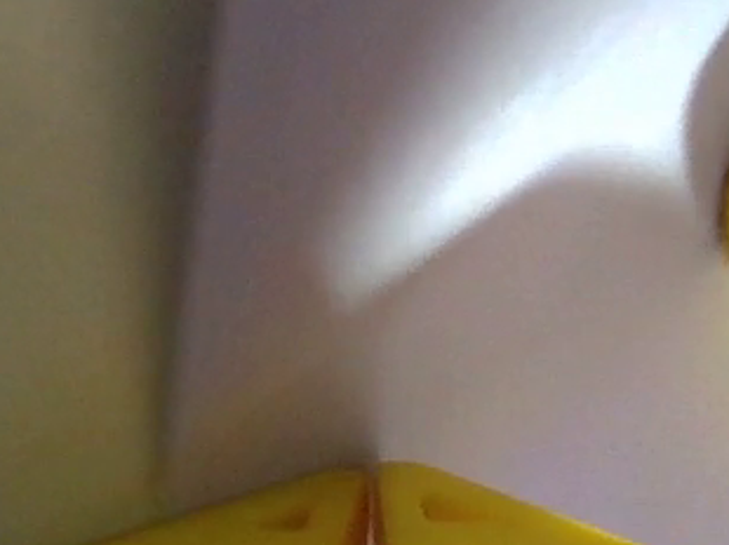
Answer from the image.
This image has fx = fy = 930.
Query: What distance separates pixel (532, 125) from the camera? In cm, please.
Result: 8.8 centimetres from the camera.
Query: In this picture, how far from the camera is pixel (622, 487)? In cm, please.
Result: That's 13.9 centimetres.
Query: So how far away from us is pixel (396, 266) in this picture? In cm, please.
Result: About 8.4 centimetres from the camera.
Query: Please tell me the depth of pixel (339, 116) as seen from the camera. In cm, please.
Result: Maybe 7.2 centimetres.
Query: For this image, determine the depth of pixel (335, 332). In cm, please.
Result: I'd say 8.3 centimetres.
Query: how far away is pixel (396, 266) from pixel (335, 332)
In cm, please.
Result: About 0.8 centimetres apart.
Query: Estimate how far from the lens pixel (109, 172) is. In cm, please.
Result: Somewhere near 6.1 centimetres.
